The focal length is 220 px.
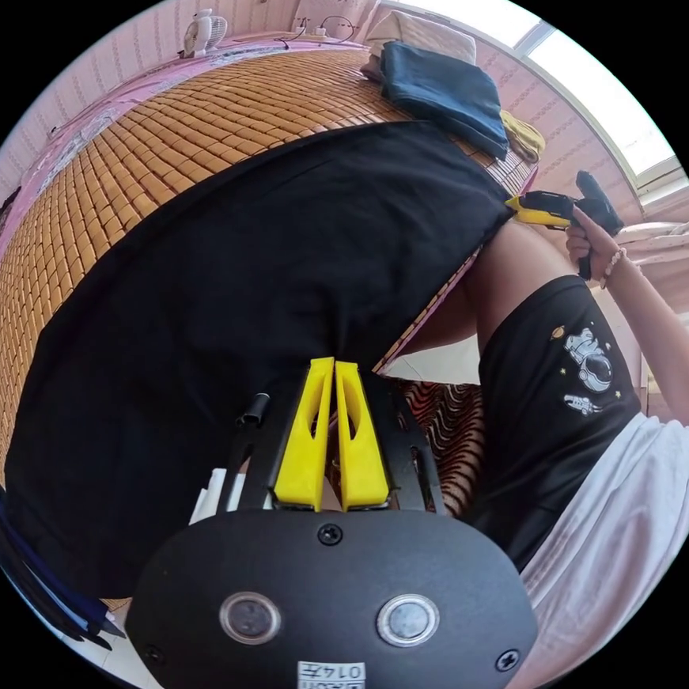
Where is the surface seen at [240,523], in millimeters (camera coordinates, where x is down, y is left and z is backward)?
(45, 26, -42)

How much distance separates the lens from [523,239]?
10.08 inches

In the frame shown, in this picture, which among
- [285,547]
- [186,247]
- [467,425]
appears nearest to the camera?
[285,547]

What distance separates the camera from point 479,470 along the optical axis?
8.52 inches

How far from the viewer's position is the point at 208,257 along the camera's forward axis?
0.175 meters

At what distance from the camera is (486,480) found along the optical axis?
199mm

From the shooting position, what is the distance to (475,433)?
0.777 ft

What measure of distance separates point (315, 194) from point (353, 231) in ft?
0.198

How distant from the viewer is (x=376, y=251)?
21.2cm

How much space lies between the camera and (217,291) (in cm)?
17.4

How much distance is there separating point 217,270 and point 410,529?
218 millimetres

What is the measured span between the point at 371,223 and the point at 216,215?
15.9cm

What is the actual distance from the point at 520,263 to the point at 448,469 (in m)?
0.297

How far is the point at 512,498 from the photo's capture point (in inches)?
5.74

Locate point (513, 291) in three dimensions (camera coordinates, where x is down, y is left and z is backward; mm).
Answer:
(-74, -226, -245)

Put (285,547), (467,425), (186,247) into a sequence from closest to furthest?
(285,547) → (186,247) → (467,425)

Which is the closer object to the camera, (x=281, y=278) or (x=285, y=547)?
(x=285, y=547)

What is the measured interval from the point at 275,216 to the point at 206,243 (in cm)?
7.2

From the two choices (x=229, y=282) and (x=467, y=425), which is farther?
(x=467, y=425)

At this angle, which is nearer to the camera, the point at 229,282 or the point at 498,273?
the point at 229,282

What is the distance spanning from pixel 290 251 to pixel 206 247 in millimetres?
82

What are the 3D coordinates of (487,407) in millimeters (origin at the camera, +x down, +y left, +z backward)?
(74, -175, -233)

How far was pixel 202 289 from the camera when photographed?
171mm
